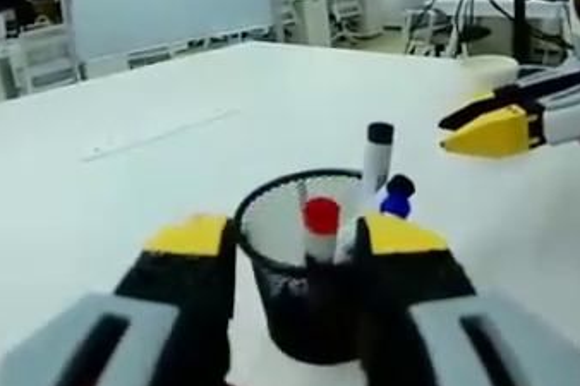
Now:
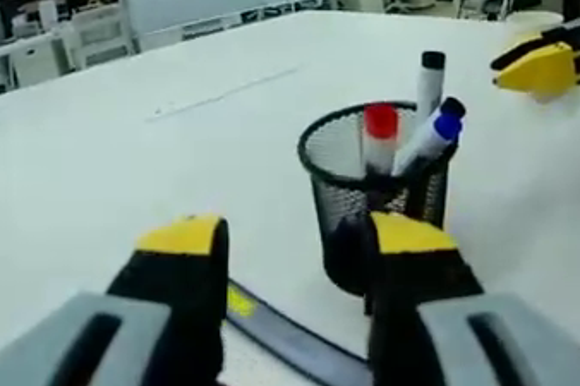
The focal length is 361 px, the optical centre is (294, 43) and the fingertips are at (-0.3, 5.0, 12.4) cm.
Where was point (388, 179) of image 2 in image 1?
[330, 266]
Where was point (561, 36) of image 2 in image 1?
[515, 97]
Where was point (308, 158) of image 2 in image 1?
[243, 238]
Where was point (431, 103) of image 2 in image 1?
[377, 179]
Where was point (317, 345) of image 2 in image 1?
out of view
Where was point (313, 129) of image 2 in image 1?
[251, 199]
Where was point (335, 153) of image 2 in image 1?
[274, 234]
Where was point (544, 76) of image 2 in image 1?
[496, 139]
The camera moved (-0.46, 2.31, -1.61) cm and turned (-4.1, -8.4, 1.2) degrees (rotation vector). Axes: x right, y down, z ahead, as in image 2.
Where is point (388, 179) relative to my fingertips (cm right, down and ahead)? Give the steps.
Match in image 1: (330, 266)
Lens distortion: too large to triangulate
Depth by eye ≈ 14.9 cm
Right of the camera ≈ 4.2 cm
Down from the camera ≈ 6.1 cm
From the fingertips = (right, down, depth) - fingertips = (4.2, 6.1, 14.9) - (-0.3, 5.0, 12.4) = (4.5, 1.1, 2.5) cm
Between the fingers? no
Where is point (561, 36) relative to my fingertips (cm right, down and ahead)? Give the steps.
Match in image 1: (515, 97)
Lens distortion: too large to triangulate
Depth by eye ≈ 21.4 cm
Right of the camera ≈ 19.9 cm
Down from the camera ≈ -0.5 cm
From the fingertips = (right, down, depth) - fingertips = (19.9, -0.5, 21.4) - (-0.3, 5.0, 12.4) = (20.2, -5.5, 9.0) cm
Between the fingers? no
